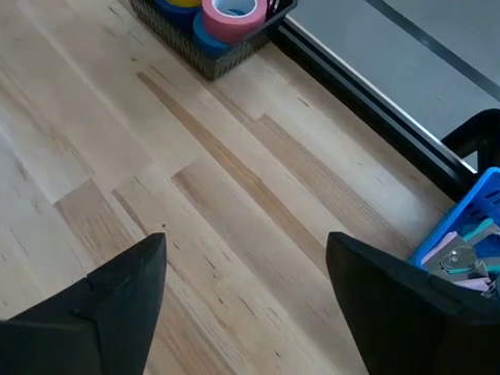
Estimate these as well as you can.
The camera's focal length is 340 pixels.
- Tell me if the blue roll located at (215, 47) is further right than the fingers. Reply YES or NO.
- NO.
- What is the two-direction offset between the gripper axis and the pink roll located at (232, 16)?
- Right: 0.1 centimeters and up: 9.5 centimeters.
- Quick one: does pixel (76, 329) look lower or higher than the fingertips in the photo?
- Lower.
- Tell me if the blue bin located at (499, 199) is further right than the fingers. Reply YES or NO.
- YES.
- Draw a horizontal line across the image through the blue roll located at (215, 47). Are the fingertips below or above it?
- Below.
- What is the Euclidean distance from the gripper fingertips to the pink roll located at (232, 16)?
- 26.6 centimeters.
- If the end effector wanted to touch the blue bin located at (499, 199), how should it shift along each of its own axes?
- Right: 21.1 centimeters, down: 4.6 centimeters and forward: 14.9 centimeters.
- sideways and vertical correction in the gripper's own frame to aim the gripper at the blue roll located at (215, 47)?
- Left: 1.5 centimeters and up: 6.8 centimeters.
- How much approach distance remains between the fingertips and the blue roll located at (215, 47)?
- 25.8 centimeters.
